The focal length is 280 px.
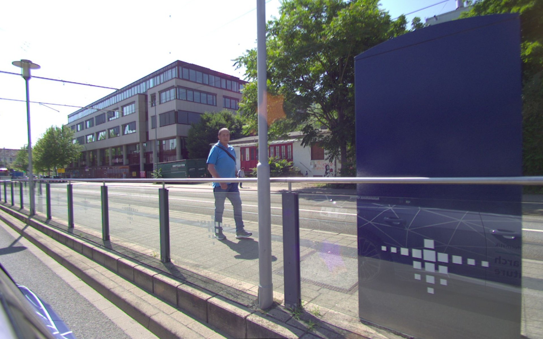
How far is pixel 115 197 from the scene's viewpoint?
52.6 feet

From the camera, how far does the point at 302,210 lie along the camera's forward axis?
827cm

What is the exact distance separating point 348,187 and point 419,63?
15.8m

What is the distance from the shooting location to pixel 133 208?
342 inches

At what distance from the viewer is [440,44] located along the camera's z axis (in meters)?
1.67

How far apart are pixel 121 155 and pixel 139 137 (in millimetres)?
12084

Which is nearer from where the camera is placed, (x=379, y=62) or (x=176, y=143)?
(x=379, y=62)

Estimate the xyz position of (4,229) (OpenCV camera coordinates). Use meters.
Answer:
(-7.17, 1.62, 7.69)

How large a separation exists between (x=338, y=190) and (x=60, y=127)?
220ft

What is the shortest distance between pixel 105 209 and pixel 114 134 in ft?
181

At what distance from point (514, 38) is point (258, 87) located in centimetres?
154

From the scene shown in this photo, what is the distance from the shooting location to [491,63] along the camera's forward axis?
5.00 ft

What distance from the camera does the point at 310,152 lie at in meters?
25.7

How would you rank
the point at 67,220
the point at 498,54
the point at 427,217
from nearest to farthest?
the point at 498,54
the point at 427,217
the point at 67,220

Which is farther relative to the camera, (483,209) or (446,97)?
(483,209)

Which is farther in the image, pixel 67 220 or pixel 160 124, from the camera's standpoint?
pixel 160 124

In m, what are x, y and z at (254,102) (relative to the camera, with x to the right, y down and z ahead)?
(-0.10, -0.49, 2.19)

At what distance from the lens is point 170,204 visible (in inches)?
443

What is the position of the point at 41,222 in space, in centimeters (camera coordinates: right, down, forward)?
(-567, 132, 709)

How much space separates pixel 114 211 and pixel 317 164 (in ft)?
62.8

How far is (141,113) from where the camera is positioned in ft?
165

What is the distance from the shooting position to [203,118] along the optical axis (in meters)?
37.8

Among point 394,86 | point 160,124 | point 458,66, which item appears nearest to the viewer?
point 458,66
